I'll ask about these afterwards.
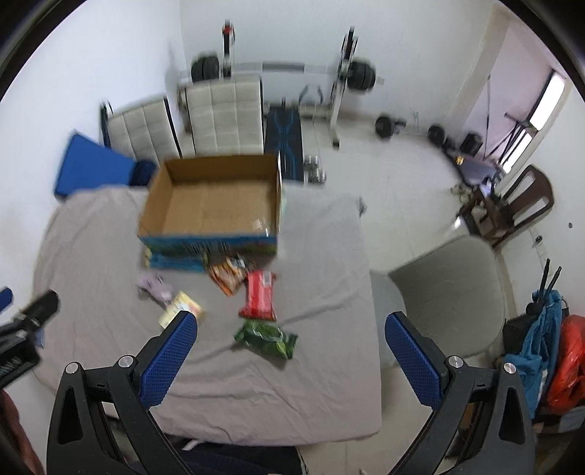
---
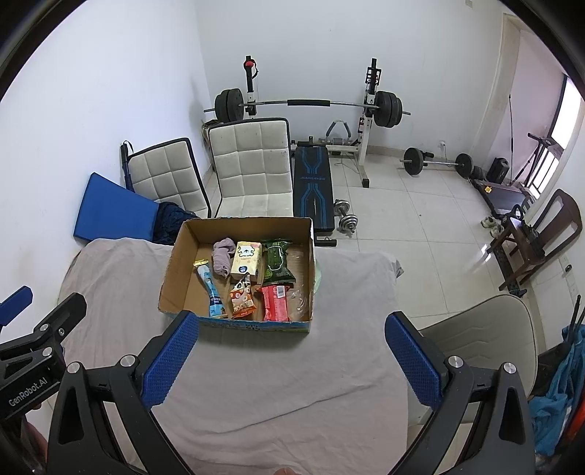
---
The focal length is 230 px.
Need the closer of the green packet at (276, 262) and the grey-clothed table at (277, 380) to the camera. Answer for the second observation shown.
Weighing the green packet at (276, 262) against the grey-clothed table at (277, 380) for camera distance, the nearer is the grey-clothed table.
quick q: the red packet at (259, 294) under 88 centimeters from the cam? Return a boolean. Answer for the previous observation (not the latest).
True
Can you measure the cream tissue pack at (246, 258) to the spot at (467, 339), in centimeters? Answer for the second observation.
The cream tissue pack at (246, 258) and the spot at (467, 339) sit about 71.0 centimeters from each other.
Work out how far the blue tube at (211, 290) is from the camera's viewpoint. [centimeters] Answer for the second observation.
The blue tube at (211, 290) appears at a camera distance of 50.7 centimeters.
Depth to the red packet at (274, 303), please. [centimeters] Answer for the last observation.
The red packet at (274, 303) appears at a camera distance of 48.9 centimeters.
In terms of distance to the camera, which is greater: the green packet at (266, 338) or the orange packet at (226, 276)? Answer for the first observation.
When the green packet at (266, 338) and the orange packet at (226, 276) are compared by camera distance, the farther is the orange packet.
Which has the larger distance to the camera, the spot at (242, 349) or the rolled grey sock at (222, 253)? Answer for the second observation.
Of the pair the spot at (242, 349) and the rolled grey sock at (222, 253), the one farther out is the rolled grey sock at (222, 253).
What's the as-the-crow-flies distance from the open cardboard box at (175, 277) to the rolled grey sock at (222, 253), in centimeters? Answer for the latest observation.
From the open cardboard box at (175, 277) to the rolled grey sock at (222, 253) it is 13.5 centimeters.
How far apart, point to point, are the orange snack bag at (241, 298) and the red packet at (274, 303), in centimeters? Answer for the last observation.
From the orange snack bag at (241, 298) to the red packet at (274, 303) it is 7.7 centimeters.
